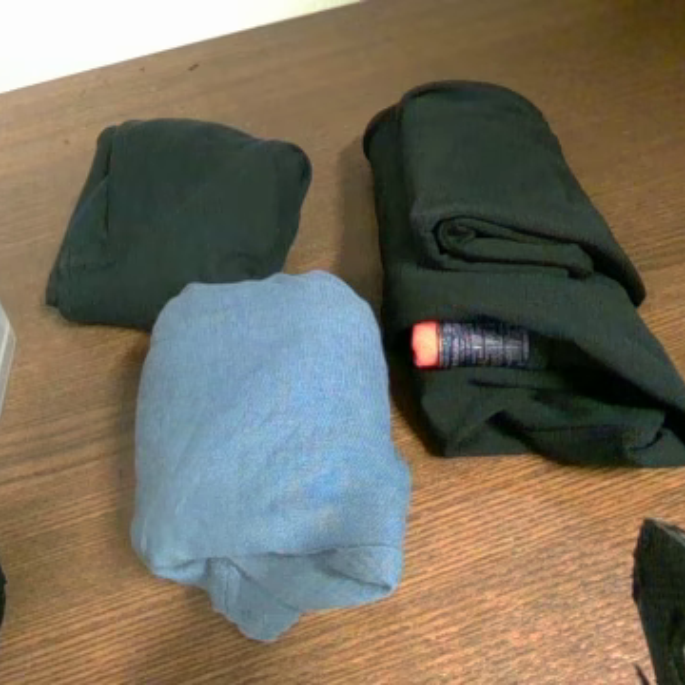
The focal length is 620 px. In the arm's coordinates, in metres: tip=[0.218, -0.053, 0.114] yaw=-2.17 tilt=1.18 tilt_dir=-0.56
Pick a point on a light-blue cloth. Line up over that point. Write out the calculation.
Light-blue cloth: at (271, 503)
Where the gripper would land: below the image
Error right in the image ≈ -0.015 m
Error up in the image ≈ 0.050 m
Image right, in the arm's axes = (cos(yaw), sin(yaw)) = (cos(-2.17), sin(-2.17)) = (-0.564, -0.826)
Image up, in the arm's axes = (-sin(yaw), cos(yaw)) = (0.826, -0.564)
Move = error right × image right + error up × image up = -0.015 × (-0.564, -0.826) + 0.050 × (0.826, -0.564) = (0.050, -0.016) m
Target = tip + move = (0.218, -0.053) + (0.050, -0.016) = (0.268, -0.069) m
Distance to move = √(0.050² + (-0.016)²) = 0.052 m
Already lined up (within 0.02 m)? 0.052 ≥ 0.02, so no
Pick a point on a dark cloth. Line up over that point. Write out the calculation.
Dark cloth: at (499, 248)
Where the gripper would land: below the image
Error right in the image ≈ 0.077 m
Error up in the image ≈ 0.167 m
Image right, in the arm's axes = (cos(yaw), sin(yaw)) = (cos(-2.17), sin(-2.17)) = (-0.564, -0.826)
Image up, in the arm's axes = (-sin(yaw), cos(yaw)) = (0.826, -0.564)
Move = error right × image right + error up × image up = 0.077 × (-0.564, -0.826) + 0.167 × (0.826, -0.564) = (0.095, -0.158) m
Target = tip + move = (0.218, -0.053) + (0.095, -0.158) = (0.313, -0.211) m
Distance to move = √(0.095² + (-0.158)²) = 0.184 m
Already lined up (within 0.02 m)? 0.184 ≥ 0.02, so no
